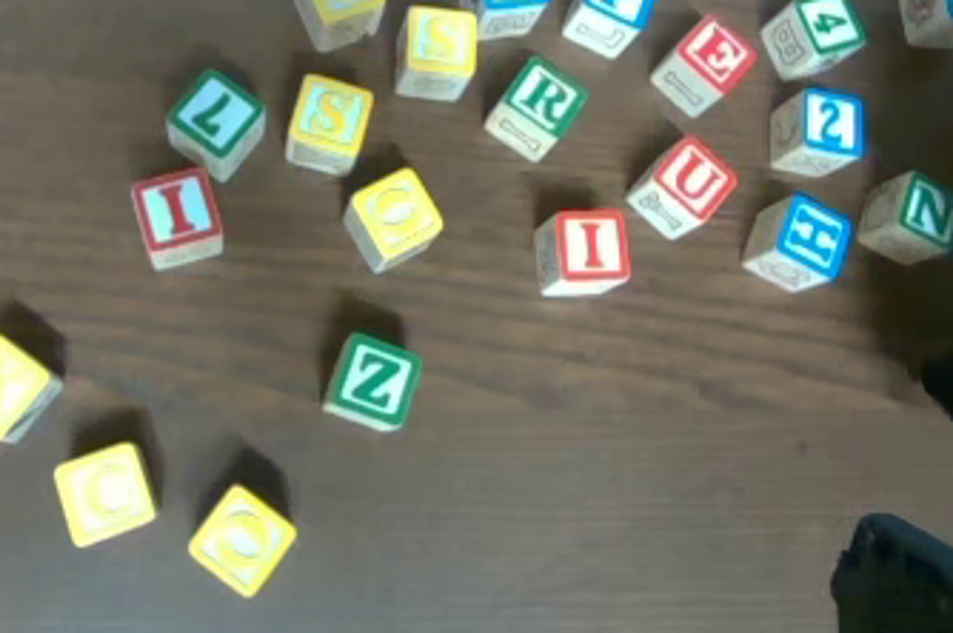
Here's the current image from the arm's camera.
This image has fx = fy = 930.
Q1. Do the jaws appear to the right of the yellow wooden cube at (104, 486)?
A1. Yes.

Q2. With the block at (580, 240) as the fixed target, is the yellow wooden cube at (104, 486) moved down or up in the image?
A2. Up.

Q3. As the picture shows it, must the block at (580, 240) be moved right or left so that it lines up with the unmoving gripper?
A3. Left.

